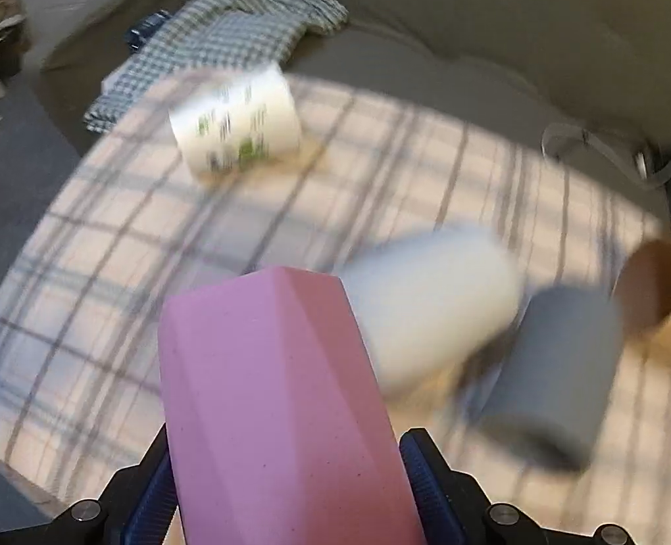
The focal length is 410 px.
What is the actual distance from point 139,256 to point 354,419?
0.735ft

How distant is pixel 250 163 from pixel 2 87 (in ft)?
5.870

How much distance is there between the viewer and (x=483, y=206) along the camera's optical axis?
1.006 feet

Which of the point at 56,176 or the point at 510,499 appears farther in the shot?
the point at 56,176

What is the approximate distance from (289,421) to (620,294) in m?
0.312

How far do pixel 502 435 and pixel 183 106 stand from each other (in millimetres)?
303

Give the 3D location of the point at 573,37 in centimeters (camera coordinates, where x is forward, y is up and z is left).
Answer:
(62.2, 49.6, -49.4)

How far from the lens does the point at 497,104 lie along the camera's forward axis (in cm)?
71.1

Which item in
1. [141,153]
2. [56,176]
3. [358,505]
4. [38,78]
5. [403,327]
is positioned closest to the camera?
[358,505]

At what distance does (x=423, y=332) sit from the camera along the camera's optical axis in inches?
7.17

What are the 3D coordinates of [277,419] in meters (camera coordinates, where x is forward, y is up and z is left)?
(0.080, -0.030, 0.012)

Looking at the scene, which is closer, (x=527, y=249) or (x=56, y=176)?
(x=527, y=249)

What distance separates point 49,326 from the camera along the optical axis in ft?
0.736

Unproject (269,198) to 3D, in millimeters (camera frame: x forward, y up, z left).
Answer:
(288, 54, 47)

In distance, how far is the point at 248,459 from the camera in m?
0.076

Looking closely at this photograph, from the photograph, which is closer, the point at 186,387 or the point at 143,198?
the point at 186,387

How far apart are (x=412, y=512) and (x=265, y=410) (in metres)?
0.042

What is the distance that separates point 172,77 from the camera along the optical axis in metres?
0.355

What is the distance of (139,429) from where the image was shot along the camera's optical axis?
20.2cm

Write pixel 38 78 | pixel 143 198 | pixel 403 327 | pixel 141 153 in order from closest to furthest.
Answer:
pixel 403 327 < pixel 143 198 < pixel 141 153 < pixel 38 78

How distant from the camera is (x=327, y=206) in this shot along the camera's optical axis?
0.289 m

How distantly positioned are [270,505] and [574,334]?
18.6cm

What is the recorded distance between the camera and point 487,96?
0.718 meters
